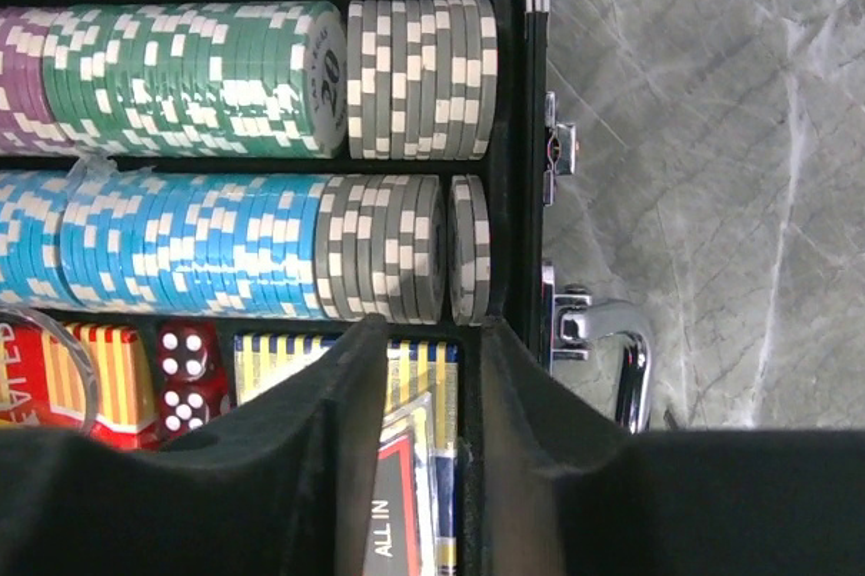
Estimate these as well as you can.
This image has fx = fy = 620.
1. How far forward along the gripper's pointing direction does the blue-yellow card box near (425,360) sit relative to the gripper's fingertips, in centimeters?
0.5 cm
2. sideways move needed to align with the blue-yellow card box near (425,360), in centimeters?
0.3 cm left
